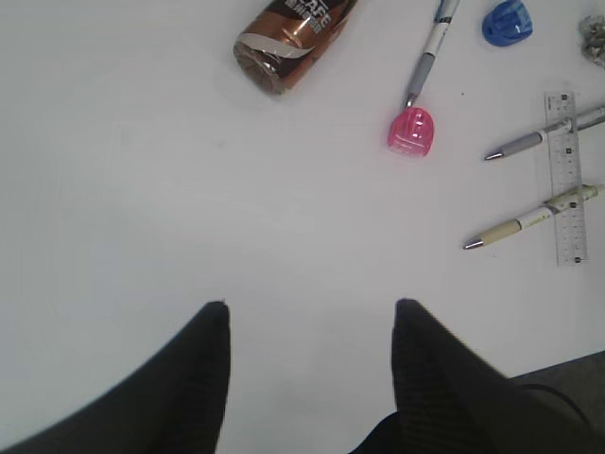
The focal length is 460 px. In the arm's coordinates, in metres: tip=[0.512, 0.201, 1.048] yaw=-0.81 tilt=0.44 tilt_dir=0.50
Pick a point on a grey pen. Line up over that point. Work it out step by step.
Grey pen: at (438, 37)
Spot straight below the gripper: (267, 265)
Error right in the image ~ 0.151 m
Error up in the image ~ 0.205 m
Image right, in the arm's axes = (cos(yaw), sin(yaw)) = (cos(-0.81), sin(-0.81)) = (0.689, -0.724)
Image up, in the arm's axes = (-sin(yaw), cos(yaw)) = (0.724, 0.689)
Move = error right * image right + error up * image up = 0.151 * (0.689, -0.724) + 0.205 * (0.724, 0.689) = (0.252, 0.032) m
Target = tip + move = (0.512, 0.201) + (0.252, 0.032) = (0.764, 0.233) m
Length of the move = sqrt(0.252**2 + 0.032**2) = 0.254 m
Lined up before moving (within 0.02 m)? 0.254 >= 0.02, so no
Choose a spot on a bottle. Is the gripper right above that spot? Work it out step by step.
Bottle: at (280, 46)
Spot straight below the gripper: (267, 265)
Error right in the image ~ 0.006 m
Error up in the image ~ 0.168 m
Image right, in the arm's axes = (cos(yaw), sin(yaw)) = (cos(-0.81), sin(-0.81)) = (0.689, -0.724)
Image up, in the arm's axes = (-sin(yaw), cos(yaw)) = (0.724, 0.689)
Move = error right * image right + error up * image up = 0.006 * (0.689, -0.724) + 0.168 * (0.724, 0.689) = (0.126, 0.111) m
Target = tip + move = (0.512, 0.201) + (0.126, 0.111) = (0.638, 0.312) m
Length of the move = sqrt(0.126**2 + 0.111**2) = 0.168 m
Lined up (within 0.02 m)? 0.168 >= 0.02, so no
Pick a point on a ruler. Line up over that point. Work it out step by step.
Ruler: at (563, 147)
Spot straight below the gripper: (267, 265)
Error right in the image ~ 0.276 m
Error up in the image ~ 0.111 m
Image right, in the arm's axes = (cos(yaw), sin(yaw)) = (cos(-0.81), sin(-0.81)) = (0.689, -0.724)
Image up, in the arm's axes = (-sin(yaw), cos(yaw)) = (0.724, 0.689)
Move = error right * image right + error up * image up = 0.276 * (0.689, -0.724) + 0.111 * (0.724, 0.689) = (0.271, -0.123) m
Target = tip + move = (0.512, 0.201) + (0.271, -0.123) = (0.783, 0.078) m
Length of the move = sqrt(0.271**2 + (-0.123)**2) = 0.298 m
Lined up before moving (within 0.02 m)? 0.298 >= 0.02, so no
